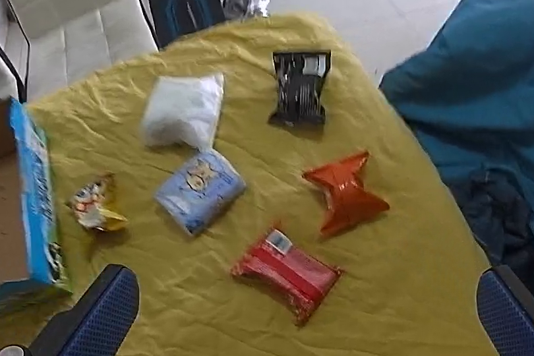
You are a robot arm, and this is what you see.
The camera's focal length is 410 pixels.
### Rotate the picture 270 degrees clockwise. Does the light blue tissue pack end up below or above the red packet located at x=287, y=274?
below

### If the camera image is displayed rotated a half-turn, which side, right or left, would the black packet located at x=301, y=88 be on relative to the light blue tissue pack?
left

